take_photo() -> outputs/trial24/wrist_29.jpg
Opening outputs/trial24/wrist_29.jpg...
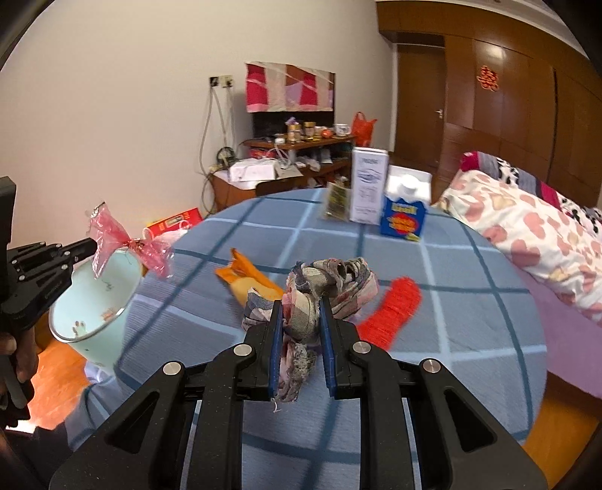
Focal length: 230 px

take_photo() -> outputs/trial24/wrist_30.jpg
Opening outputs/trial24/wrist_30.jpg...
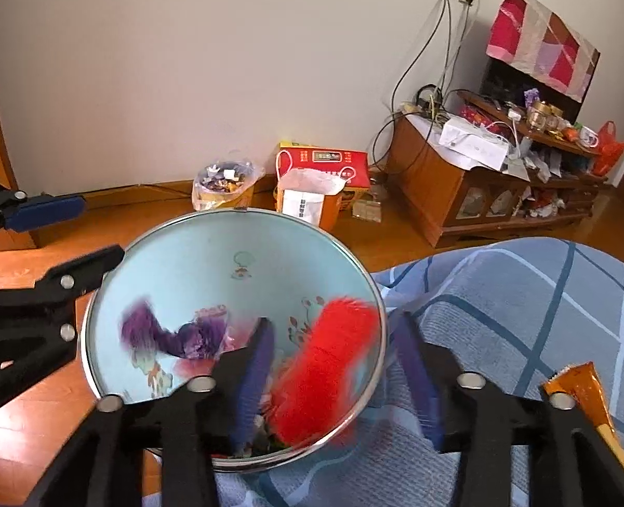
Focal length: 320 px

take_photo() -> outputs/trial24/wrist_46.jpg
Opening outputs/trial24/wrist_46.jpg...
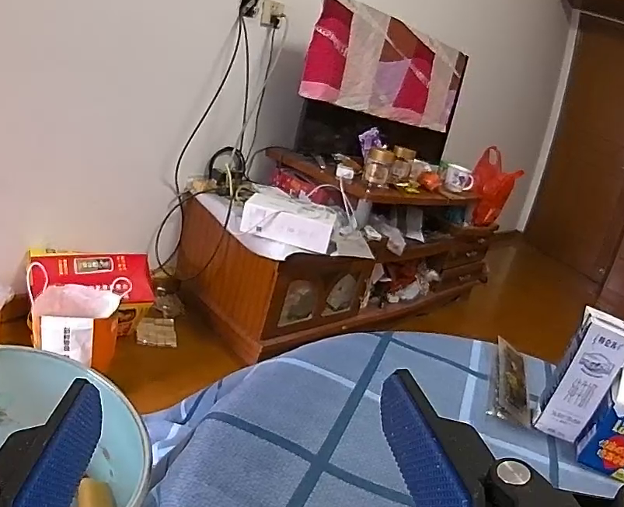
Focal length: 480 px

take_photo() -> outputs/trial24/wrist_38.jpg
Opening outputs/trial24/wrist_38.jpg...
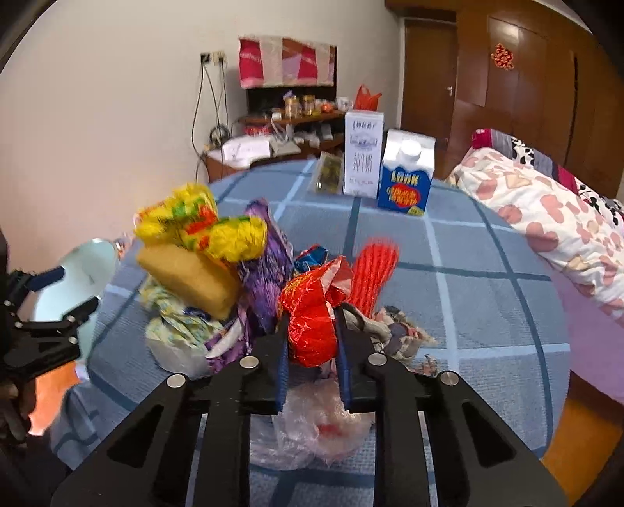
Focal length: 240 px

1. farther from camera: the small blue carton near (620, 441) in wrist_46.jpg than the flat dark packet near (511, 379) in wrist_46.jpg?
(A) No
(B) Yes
A
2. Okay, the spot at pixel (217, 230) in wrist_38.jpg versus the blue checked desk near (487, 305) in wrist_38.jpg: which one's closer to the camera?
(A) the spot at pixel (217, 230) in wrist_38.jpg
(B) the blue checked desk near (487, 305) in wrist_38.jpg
A
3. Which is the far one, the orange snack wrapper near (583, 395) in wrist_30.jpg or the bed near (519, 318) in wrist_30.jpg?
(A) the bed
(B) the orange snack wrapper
A
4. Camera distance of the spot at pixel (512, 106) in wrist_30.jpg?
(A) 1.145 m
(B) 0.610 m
A
